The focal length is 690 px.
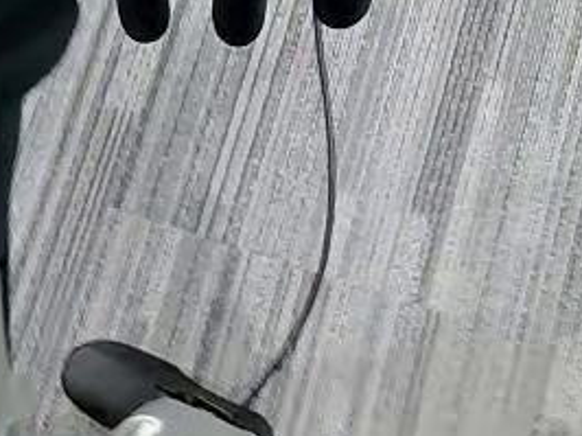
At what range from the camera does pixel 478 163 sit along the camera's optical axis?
65.4 centimetres

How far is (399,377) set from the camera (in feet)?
2.060

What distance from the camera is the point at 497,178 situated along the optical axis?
2.144 feet

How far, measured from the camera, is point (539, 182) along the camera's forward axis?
25.79 inches

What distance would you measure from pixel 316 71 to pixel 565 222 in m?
0.254

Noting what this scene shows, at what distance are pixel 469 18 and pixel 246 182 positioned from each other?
0.255 m

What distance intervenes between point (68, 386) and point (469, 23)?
0.489 m

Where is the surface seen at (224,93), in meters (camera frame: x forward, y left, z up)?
(0.647, 0.063, 0.119)

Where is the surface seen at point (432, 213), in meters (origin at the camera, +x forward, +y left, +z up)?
(0.646, -0.122, 0.005)

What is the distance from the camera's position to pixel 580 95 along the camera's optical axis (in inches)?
26.27

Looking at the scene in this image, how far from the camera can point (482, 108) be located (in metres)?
0.660

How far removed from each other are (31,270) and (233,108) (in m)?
0.242

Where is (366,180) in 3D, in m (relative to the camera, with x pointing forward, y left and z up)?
(0.645, -0.066, 0.035)

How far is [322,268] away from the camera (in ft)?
2.081

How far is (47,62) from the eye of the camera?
70 millimetres

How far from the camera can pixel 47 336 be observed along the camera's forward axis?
2.005 feet

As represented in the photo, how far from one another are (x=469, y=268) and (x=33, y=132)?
41.6 cm

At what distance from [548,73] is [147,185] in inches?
14.76
